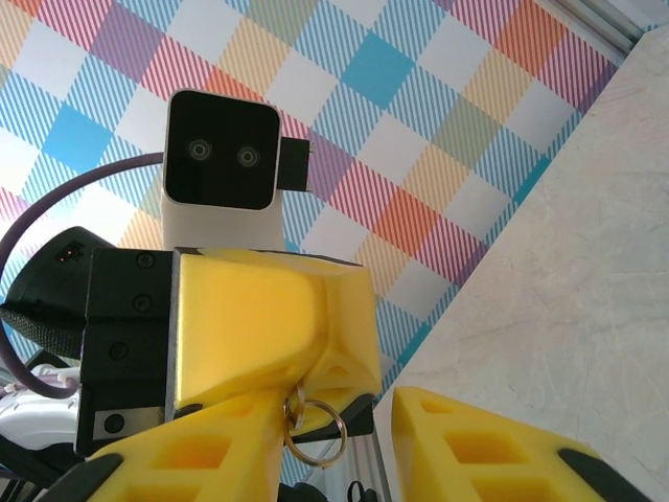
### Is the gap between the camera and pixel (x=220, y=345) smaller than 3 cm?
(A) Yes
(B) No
(B)

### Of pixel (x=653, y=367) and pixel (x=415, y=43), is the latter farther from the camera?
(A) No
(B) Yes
(B)

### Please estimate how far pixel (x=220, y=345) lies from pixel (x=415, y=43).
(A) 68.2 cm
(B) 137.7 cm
(A)

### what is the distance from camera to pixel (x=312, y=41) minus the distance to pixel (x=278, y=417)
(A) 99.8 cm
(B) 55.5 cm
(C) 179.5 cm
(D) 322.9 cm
(B)

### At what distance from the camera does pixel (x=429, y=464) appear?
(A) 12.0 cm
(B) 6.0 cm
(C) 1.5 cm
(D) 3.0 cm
(B)

